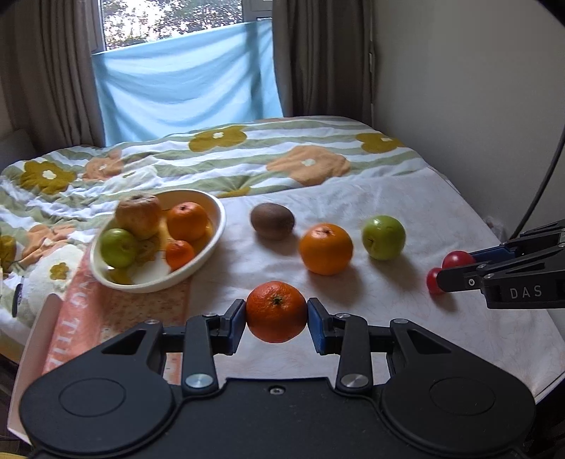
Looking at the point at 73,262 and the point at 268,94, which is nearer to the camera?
the point at 73,262

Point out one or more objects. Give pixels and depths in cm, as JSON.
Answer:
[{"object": "cream bowl", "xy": [216, 236], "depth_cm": 30.1}, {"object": "kiwi", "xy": [272, 221], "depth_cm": 33.0}, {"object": "small mandarin", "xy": [276, 311], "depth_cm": 13.7}, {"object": "green apple", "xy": [383, 237], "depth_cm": 28.1}, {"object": "blue cloth", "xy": [184, 81], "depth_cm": 126.0}, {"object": "pink printed sheet", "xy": [106, 318], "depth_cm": 25.9}]

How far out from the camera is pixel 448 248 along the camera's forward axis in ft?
1.020

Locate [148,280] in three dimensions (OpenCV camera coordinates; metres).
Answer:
(-0.158, 0.042, 0.294)

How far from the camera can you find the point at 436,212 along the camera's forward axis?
369 mm

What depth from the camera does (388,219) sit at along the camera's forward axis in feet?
0.955

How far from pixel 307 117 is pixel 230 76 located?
1.758 feet

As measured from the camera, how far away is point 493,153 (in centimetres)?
64.5

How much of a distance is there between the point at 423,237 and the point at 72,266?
822 millimetres

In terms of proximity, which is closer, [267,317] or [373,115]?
[267,317]

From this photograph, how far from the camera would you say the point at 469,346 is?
0.208m

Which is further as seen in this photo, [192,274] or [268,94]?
[268,94]

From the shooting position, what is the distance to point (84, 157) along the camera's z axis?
109.3 centimetres

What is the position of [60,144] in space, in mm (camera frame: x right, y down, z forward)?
(-1300, -606, 1094)

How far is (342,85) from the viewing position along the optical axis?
51.15 inches

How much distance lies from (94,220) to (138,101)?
957 mm

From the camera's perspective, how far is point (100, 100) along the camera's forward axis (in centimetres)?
116.9

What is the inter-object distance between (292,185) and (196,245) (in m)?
0.499
